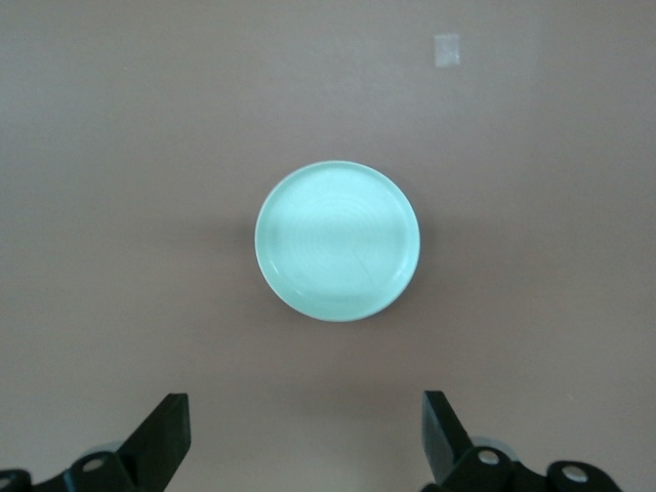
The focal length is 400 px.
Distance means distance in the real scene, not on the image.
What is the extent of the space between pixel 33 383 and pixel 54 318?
0.357 ft

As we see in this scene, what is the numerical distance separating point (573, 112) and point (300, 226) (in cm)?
31.2

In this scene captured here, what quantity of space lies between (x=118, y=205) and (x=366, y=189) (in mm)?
288

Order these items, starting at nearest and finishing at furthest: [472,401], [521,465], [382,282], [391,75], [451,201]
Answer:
1. [521,465]
2. [391,75]
3. [451,201]
4. [382,282]
5. [472,401]

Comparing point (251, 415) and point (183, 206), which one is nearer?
point (183, 206)

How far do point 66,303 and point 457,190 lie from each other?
495mm

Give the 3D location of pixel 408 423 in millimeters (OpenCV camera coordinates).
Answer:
(101, 226, 515)

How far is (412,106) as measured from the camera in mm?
416

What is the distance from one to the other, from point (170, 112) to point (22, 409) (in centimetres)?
45.9

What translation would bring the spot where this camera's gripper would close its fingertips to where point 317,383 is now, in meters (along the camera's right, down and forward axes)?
(-0.007, 0.108, 0.343)

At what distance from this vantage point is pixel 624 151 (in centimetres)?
41.6

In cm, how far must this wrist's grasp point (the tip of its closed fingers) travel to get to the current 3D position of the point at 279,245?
30.9

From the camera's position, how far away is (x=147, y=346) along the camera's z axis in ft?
1.659

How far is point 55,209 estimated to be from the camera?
465 mm

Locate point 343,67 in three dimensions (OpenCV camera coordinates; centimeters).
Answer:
(1.3, -19.0, 41.0)

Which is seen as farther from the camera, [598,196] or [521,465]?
[598,196]

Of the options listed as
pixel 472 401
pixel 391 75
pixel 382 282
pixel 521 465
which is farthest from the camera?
pixel 472 401

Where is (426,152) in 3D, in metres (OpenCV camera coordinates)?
(0.103, -0.106, 0.427)

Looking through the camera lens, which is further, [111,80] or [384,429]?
[384,429]

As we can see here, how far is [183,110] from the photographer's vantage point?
1.406 feet

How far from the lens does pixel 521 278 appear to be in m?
0.457

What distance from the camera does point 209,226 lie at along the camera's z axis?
461 millimetres

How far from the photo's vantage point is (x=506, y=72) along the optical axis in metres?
0.403

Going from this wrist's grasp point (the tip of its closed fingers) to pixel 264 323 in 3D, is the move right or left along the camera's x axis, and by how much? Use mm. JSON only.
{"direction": "left", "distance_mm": 71}

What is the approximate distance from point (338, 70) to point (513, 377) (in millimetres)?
416

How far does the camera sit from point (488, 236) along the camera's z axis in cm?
44.7

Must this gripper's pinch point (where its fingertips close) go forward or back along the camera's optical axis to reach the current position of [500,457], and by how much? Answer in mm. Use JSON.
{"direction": "back", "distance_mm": 62}
